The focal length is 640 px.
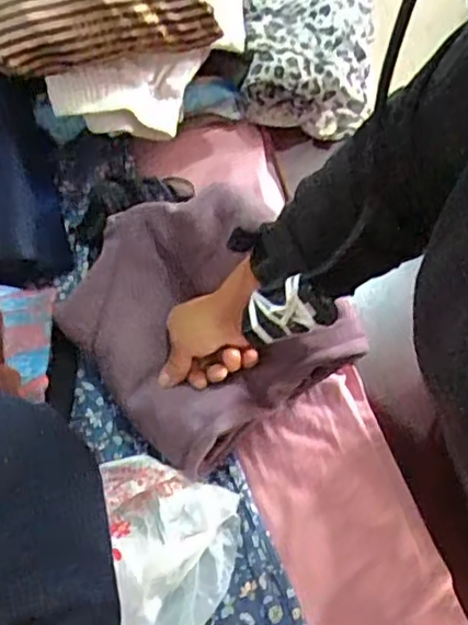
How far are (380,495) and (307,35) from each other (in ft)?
1.586

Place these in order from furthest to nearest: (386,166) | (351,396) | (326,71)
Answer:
(326,71) → (351,396) → (386,166)

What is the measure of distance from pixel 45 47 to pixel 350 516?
49.5 cm

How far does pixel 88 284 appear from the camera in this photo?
63.0cm

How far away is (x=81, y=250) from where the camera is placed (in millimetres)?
697

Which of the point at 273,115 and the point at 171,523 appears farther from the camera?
the point at 273,115

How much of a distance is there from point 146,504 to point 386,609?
0.756ft

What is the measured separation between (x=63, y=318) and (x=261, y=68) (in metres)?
0.332

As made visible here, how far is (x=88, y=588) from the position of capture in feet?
1.444

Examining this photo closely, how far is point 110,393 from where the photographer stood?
0.633 meters

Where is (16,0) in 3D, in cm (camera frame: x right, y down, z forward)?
(-18.4, -26.3, 58.2)

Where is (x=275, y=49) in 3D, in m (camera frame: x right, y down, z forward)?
(0.045, -0.275, 0.704)

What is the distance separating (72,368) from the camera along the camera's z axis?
64.0 centimetres

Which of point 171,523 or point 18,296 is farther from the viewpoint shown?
point 18,296

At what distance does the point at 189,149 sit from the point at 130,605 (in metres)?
0.478

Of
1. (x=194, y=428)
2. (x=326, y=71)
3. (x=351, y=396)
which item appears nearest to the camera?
(x=194, y=428)

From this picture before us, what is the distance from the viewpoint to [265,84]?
0.713 m

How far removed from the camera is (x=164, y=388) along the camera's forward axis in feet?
1.954

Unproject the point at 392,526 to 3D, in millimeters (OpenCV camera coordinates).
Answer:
(145, 196, 568)

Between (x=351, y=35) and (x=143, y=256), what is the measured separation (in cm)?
35.1

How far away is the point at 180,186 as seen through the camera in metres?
0.682

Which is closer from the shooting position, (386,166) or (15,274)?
(386,166)

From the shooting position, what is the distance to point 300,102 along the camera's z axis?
2.433 feet
